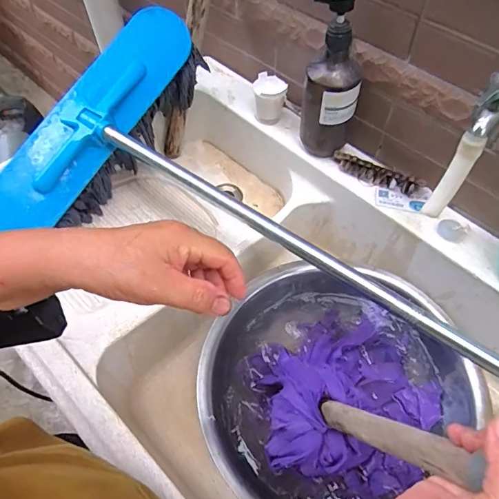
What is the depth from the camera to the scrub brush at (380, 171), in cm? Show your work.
Edges: (332, 158), (426, 194)
Actual size across the line of sight ≈ 16.3 cm
Size in the image = sqrt((426 - 332)^2 + (194 - 158)^2) = 101 px
Focal length ≈ 430 px
Depth = focal length * actual size / size in the image = 430 * 16.3 / 101 = 69.4 cm
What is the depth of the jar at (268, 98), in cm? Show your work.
Edges: (266, 71), (266, 124)
Actual size across the line of sight ≈ 9.4 cm
Size in the image = 124 - 71 = 53 px
Depth = focal length * actual size / size in the image = 430 * 9.4 / 53 = 76.3 cm
